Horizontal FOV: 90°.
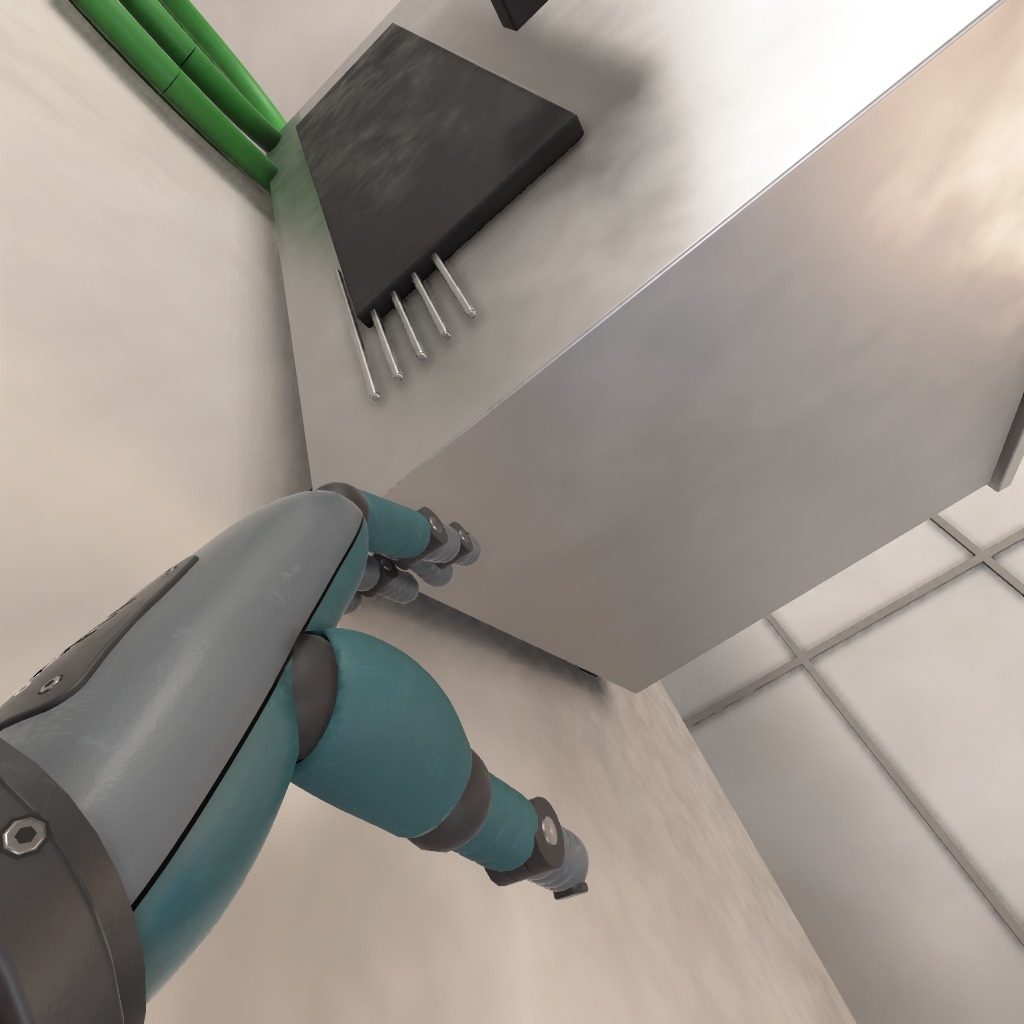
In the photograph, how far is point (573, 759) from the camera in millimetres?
448

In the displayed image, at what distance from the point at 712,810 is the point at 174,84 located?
113.0cm

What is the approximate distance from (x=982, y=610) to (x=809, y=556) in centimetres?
80.4

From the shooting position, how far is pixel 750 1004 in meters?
0.44

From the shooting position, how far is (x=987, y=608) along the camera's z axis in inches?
39.50

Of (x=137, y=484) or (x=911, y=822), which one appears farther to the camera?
(x=911, y=822)

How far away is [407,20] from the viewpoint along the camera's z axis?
67.1cm

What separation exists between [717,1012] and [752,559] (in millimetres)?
351

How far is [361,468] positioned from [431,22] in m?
0.64

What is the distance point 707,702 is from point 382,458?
115.4 cm

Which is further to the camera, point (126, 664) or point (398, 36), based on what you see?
point (398, 36)

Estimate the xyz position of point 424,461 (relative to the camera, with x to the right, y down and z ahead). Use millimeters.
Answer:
(-44, -25, 257)

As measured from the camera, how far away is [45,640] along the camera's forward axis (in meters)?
0.17

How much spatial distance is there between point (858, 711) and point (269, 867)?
1197 mm

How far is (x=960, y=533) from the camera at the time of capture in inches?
42.07

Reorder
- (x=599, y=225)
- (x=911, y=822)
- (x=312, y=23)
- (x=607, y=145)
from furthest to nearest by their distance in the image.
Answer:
(x=312, y=23)
(x=911, y=822)
(x=607, y=145)
(x=599, y=225)

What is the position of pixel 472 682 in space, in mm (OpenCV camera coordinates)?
(-30, 127, 384)

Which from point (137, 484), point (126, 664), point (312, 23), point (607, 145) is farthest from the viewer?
point (312, 23)

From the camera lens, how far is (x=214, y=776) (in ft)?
0.22

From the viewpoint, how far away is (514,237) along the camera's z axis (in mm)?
302

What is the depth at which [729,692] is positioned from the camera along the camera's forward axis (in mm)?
1176

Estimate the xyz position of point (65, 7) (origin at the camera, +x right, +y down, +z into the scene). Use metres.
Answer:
(-0.472, -0.533, 0.542)

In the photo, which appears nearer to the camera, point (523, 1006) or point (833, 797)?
point (523, 1006)
